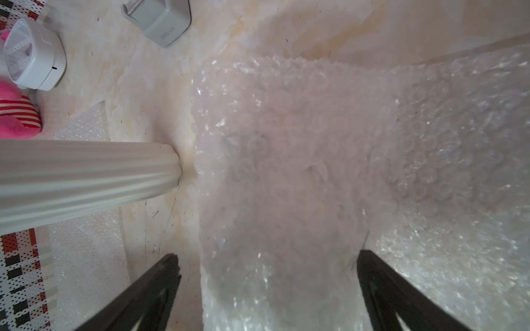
[INFO] gripper advance to level with the small white ribbed vase: 5 centimetres
[INFO] TCP correction for the bubble wrap near (413,164): right by 10 centimetres and up by 3 centimetres
[INFO] jaw tips to the bubble wrap near (413,164) forward along the approach axis: 5 centimetres
